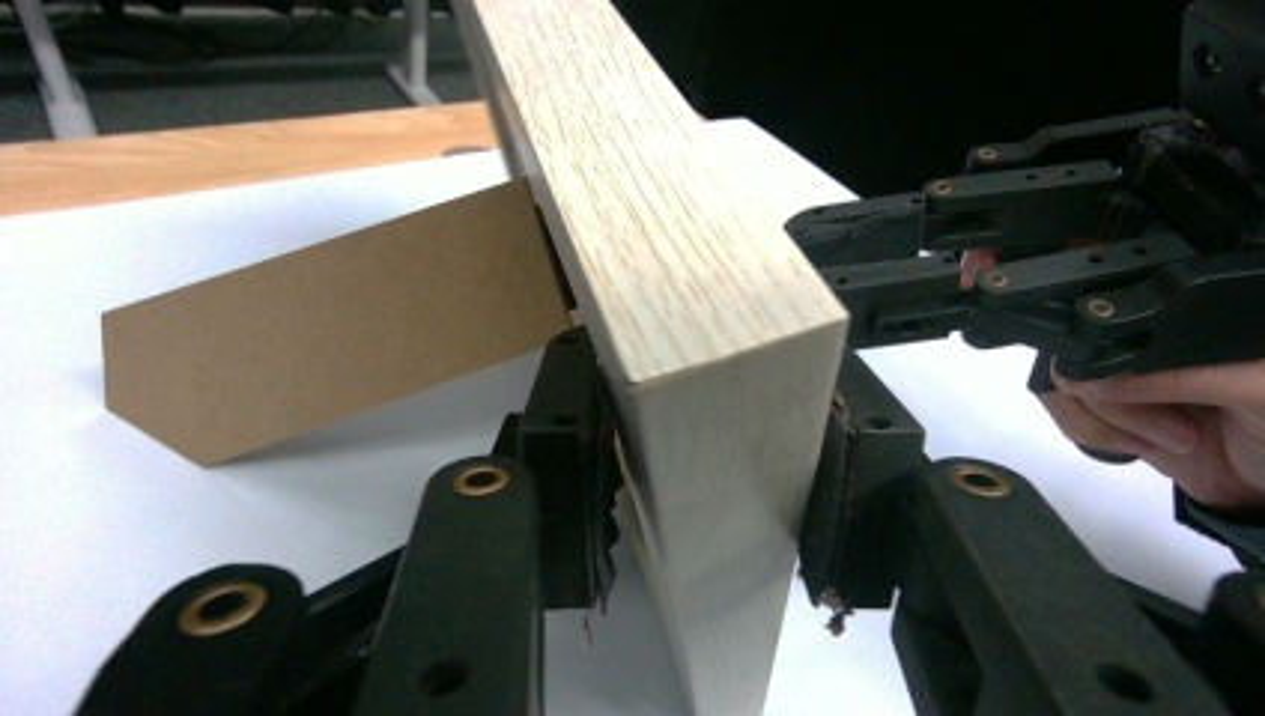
How wide do my fingers need to spread to hold the brown cardboard back stand at pixel (329, 329)?
Answer: About 54 millimeters.
Work out how far the brown cardboard back stand at pixel (329, 329) is from the camera's viewpoint.
Answer: About 203 millimeters.
